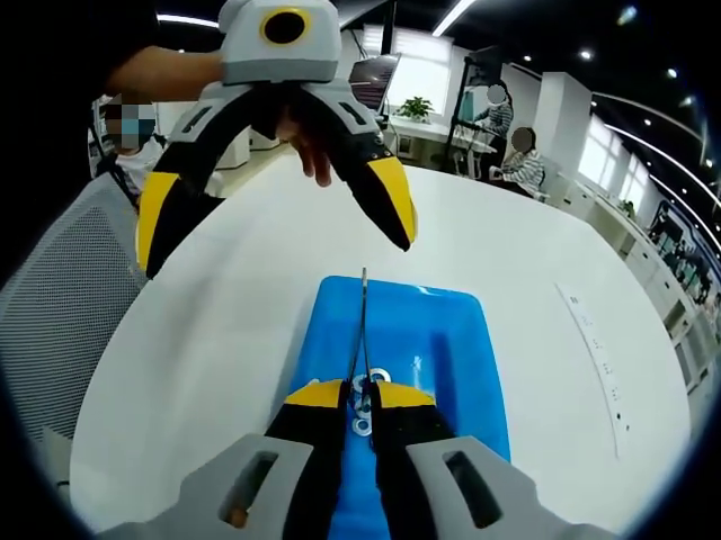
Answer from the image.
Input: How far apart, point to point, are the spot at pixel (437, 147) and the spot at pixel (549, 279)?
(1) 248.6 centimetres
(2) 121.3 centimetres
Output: 1
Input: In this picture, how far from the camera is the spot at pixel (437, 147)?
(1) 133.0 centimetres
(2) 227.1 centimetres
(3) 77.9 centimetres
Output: 2
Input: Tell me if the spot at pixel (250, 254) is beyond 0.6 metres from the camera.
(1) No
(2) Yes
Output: 1
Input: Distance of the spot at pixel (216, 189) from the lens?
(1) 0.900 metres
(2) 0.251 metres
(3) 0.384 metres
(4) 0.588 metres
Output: 1
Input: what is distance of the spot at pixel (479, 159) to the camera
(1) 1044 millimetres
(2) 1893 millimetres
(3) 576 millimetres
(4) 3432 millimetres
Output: 2
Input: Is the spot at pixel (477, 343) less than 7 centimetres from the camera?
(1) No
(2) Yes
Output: 1
